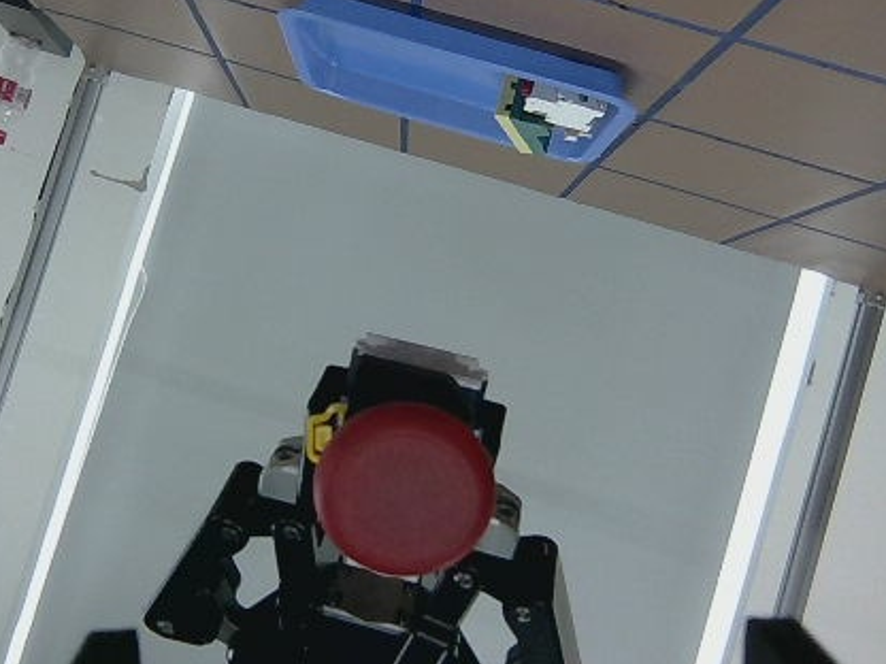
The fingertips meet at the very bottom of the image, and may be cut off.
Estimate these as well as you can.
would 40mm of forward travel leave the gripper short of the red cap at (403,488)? yes
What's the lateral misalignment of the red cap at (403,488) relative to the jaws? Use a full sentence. The lateral shift required before the jaws line up with the red cap at (403,488) is 3mm left.
